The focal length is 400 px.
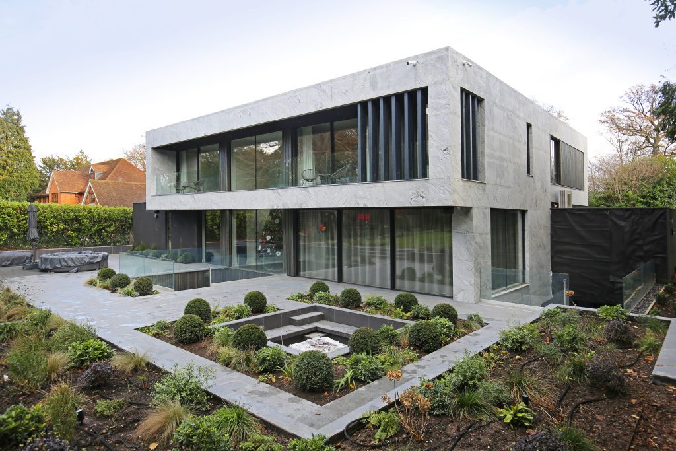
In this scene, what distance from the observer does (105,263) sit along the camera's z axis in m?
19.6

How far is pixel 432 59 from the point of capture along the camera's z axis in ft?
36.2

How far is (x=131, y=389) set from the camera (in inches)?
223

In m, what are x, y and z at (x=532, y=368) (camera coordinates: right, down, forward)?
(2.89, 2.13, 6.00)

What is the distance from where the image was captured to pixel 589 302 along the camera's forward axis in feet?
42.4

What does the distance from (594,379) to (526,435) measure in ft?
5.12

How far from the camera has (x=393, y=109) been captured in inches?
468

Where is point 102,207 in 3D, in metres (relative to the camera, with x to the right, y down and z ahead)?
(-16.03, -1.21, 27.50)

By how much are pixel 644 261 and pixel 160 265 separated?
52.9 ft

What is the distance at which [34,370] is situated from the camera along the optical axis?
18.3ft

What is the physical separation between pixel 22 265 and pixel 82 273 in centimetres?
429

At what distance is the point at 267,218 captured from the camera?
17828mm

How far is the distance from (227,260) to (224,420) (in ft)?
49.8

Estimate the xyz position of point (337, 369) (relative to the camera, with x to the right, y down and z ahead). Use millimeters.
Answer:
(-5, 2362, 6629)

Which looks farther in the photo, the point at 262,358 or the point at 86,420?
the point at 262,358

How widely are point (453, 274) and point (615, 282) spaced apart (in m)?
5.31

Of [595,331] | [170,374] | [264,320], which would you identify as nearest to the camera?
[170,374]

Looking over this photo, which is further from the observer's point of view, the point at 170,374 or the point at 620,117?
the point at 620,117

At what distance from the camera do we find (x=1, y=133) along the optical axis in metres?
36.5

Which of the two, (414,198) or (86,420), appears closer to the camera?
(86,420)

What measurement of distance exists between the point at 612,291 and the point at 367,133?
9147mm

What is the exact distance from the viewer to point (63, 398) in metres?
4.57

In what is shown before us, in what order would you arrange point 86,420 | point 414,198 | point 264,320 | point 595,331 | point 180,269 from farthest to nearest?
point 180,269, point 414,198, point 264,320, point 595,331, point 86,420
